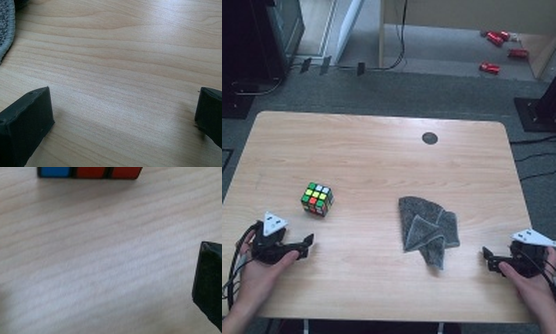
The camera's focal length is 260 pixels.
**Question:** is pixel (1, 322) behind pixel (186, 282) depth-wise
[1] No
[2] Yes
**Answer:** [1]

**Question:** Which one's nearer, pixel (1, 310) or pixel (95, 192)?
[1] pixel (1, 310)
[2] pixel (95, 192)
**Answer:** [1]

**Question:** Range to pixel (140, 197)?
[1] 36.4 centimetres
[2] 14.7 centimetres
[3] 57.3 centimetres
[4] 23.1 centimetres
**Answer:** [2]

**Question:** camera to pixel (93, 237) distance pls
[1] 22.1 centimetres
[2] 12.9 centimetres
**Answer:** [2]

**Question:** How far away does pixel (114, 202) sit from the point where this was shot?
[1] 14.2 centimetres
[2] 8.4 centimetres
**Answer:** [1]

